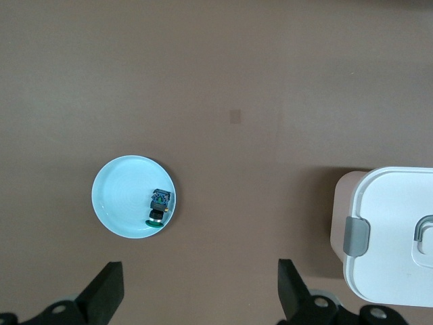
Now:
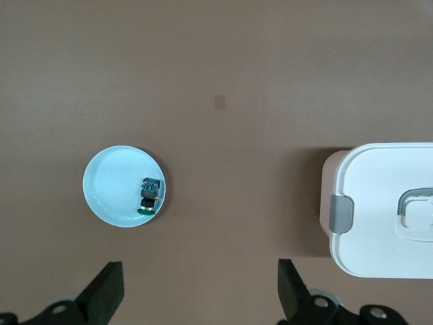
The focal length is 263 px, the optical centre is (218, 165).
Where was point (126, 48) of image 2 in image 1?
[144, 59]
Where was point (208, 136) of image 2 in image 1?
[222, 150]
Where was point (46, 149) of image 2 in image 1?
[56, 155]
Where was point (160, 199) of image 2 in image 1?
[169, 211]
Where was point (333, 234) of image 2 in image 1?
[348, 257]
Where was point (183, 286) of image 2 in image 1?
[187, 302]
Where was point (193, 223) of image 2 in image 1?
[202, 237]
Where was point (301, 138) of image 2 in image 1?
[314, 156]
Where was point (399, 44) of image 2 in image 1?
[415, 68]
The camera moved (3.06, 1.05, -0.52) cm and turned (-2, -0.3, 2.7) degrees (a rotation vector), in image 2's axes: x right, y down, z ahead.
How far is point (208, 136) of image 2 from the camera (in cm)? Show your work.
Match in image 1: (222, 150)
Lens distortion: small
Without the rotation = (222, 150) rotated by (2, 0.3, -2.7) degrees = (222, 141)
Shift in x = 222 - 208 = 14 px
Pixels from centre = 222 - 218 = 4 px
Depth = (focal length * move right - pixels from centre * move ahead) / shift = (263 * 3.06 - 4 * (-0.52)) / 14 = (804.78 - (-2.08)) / 14 = 806.86 / 14 = 57.6 cm
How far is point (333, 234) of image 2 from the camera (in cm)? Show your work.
Match in image 1: (348, 257)
Lens distortion: small
Without the rotation = (348, 257) rotated by (2, 0.3, -2.7) degrees = (352, 241)
Shift in x = 352 - 333 = 19 px
Pixels from centre = 352 - 218 = 134 px
Depth = (focal length * move right - pixels from centre * move ahead) / shift = (263 * 3.06 - 134 * (-0.52)) / 19 = (804.78 - (-69.68)) / 19 = 874.46 / 19 = 46.0 cm
